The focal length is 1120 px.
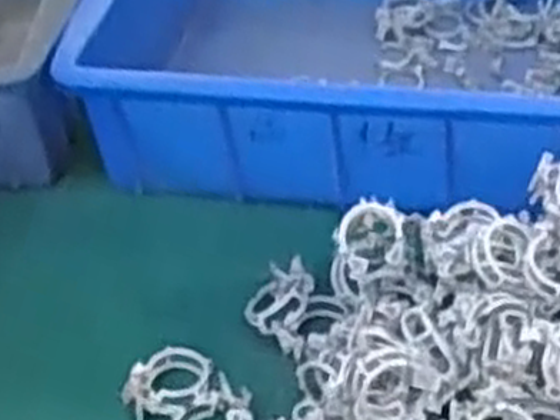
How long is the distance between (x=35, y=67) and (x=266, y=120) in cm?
10.1

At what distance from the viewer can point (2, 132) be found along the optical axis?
507mm

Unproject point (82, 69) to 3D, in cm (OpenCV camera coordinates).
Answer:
(-8.0, -5.7, 46.2)

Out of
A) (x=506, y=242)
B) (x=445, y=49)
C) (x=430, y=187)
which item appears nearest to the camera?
(x=506, y=242)

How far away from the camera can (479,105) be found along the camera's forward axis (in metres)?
0.43

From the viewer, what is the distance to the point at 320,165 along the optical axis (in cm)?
47.7

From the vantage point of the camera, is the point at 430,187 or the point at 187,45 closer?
the point at 430,187

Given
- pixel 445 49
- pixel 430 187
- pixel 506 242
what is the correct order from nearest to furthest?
pixel 506 242, pixel 430 187, pixel 445 49

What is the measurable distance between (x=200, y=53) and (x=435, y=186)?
0.573 ft

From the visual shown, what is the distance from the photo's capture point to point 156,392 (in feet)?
1.38

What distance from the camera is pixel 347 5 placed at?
0.60 metres

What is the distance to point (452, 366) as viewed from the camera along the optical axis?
0.37 meters

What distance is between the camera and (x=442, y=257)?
0.40 m

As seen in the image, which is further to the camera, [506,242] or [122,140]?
[122,140]

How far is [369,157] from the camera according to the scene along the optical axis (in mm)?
467

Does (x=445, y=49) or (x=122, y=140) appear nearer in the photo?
(x=122, y=140)

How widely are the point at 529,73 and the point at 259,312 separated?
0.19 meters

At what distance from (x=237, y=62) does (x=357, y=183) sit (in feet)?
0.41

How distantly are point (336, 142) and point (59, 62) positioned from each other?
121 mm

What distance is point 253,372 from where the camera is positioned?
440 millimetres

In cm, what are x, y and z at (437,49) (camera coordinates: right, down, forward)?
(7.9, -8.0, 55.4)

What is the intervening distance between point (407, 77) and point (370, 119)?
0.10 meters

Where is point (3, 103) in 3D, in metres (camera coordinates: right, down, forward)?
(-0.119, -0.046, 0.496)
